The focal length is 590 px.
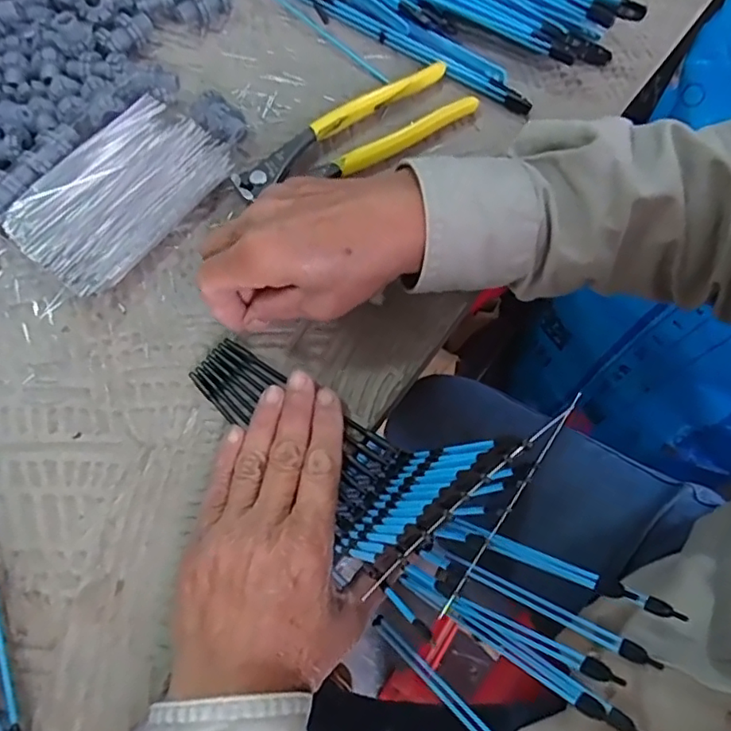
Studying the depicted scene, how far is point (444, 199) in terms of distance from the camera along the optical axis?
0.272 meters

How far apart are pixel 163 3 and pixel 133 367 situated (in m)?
0.271

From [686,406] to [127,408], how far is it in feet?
2.280

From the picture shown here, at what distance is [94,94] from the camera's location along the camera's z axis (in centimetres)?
37.7

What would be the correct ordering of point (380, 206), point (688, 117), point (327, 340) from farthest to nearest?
point (688, 117), point (327, 340), point (380, 206)

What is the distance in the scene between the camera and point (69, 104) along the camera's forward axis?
0.374 meters

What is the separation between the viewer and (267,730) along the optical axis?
0.226 metres

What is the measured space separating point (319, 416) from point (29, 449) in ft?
0.509

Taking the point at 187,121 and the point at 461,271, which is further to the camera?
the point at 187,121

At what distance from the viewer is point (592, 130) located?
27.2 cm

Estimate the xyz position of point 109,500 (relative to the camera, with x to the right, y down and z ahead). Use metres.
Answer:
(-0.132, 0.069, 0.302)

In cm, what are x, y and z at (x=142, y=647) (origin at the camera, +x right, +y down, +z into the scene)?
(-10.4, 13.2, 27.5)

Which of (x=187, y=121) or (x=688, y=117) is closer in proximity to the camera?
(x=187, y=121)

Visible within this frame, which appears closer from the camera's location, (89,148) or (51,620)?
(51,620)

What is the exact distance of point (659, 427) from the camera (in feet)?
2.620

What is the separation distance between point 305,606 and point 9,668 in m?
0.140

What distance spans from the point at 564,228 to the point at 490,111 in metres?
0.155

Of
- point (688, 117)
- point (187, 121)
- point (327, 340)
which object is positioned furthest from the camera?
point (688, 117)

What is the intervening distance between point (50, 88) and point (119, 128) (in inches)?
2.10

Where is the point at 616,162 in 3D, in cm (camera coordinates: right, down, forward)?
(11.4, -9.2, 26.6)

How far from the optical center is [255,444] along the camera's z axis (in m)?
0.297

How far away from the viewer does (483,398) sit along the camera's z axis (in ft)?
1.848

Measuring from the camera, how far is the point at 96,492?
0.996 ft
